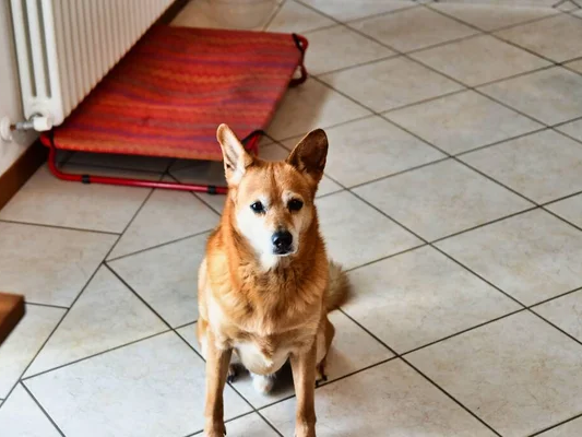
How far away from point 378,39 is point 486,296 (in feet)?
6.00

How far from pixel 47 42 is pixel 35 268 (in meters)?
0.69

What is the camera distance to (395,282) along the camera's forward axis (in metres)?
2.41

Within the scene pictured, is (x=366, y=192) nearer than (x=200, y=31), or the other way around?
(x=366, y=192)

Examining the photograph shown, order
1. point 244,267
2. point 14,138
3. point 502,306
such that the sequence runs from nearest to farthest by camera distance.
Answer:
point 244,267 → point 502,306 → point 14,138

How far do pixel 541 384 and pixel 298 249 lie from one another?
747 millimetres

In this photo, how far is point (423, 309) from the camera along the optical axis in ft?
7.61

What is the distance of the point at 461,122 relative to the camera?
10.6 feet

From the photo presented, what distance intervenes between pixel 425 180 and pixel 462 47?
116cm

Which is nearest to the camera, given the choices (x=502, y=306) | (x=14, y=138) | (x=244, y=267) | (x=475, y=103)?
(x=244, y=267)

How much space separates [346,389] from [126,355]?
0.54 meters

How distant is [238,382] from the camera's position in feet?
6.79

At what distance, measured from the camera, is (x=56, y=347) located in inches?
84.7

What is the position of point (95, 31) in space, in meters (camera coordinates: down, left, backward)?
(-0.62, 0.64, -2.89)

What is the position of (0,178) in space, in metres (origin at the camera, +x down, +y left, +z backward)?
(-0.12, 0.89, -2.67)

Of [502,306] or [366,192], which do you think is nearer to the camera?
[502,306]

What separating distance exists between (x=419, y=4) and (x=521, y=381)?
2.59 meters

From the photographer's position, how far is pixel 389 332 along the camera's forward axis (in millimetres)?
2234

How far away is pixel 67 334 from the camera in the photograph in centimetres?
219

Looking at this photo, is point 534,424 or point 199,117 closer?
point 534,424

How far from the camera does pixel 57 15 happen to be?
2.59 metres

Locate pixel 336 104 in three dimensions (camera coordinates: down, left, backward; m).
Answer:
(-0.44, -0.17, -3.35)

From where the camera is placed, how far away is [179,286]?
93.7 inches
